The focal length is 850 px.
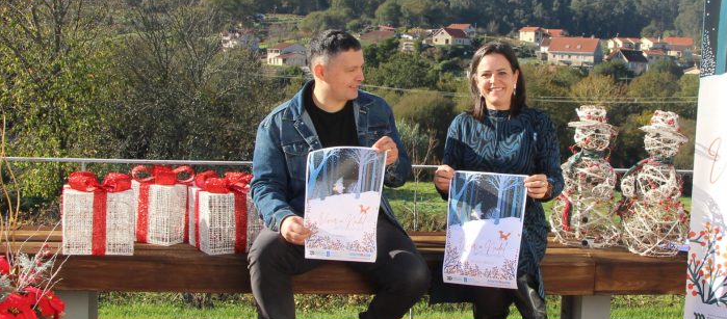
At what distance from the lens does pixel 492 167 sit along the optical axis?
2.98 m

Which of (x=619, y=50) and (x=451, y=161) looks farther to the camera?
(x=619, y=50)

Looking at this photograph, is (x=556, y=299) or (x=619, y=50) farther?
(x=619, y=50)

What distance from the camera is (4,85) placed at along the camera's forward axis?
1764 centimetres

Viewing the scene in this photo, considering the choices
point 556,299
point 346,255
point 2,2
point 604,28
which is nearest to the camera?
point 346,255

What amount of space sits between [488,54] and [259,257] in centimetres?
104

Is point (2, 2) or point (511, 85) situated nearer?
point (511, 85)

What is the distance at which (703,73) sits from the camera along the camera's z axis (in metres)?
2.86

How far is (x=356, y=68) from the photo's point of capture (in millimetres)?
2931

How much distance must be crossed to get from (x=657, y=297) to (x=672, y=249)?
166 inches

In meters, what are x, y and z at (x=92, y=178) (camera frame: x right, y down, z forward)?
(-0.92, 0.06, 3.02)

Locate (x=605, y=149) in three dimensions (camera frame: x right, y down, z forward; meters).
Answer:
(0.93, -0.04, 3.21)

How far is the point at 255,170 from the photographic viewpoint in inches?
116

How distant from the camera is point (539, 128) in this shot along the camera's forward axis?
2.99 meters

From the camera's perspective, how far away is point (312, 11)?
154ft

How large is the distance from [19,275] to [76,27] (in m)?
18.2

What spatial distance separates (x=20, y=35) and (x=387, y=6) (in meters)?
26.2

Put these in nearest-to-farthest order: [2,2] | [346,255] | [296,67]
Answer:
[346,255]
[2,2]
[296,67]

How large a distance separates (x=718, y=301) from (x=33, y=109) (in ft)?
58.9

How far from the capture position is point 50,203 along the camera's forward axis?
17.5 m

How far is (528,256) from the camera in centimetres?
286

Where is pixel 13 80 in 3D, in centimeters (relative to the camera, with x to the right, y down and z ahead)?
(-747, -171, 1915)

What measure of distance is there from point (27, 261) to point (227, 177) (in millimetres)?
766
